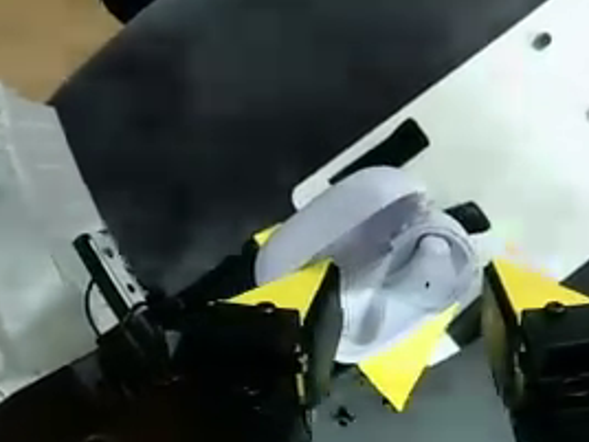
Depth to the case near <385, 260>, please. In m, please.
It's roughly 0.112 m from the lens.
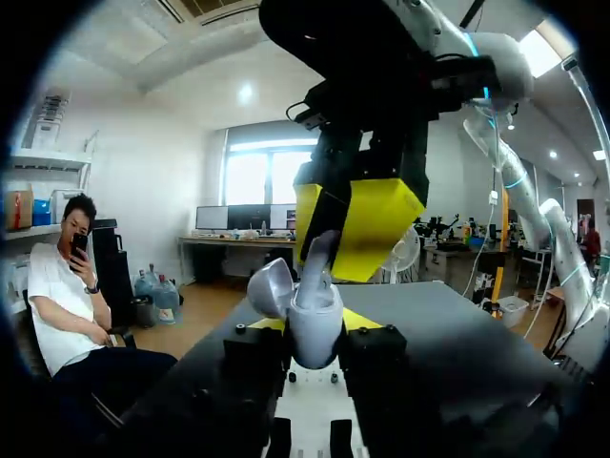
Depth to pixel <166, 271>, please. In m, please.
It's roughly 2.077 m from the lens.
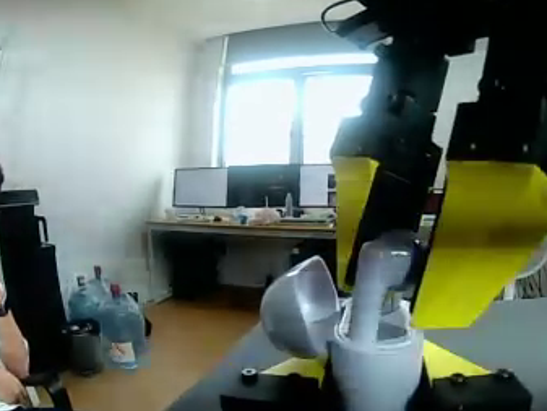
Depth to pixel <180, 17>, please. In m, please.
It's roughly 2.726 m from the lens.
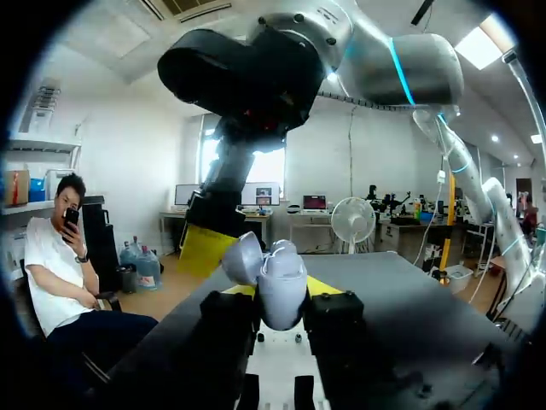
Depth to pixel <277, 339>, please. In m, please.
It's roughly 0.234 m from the lens.
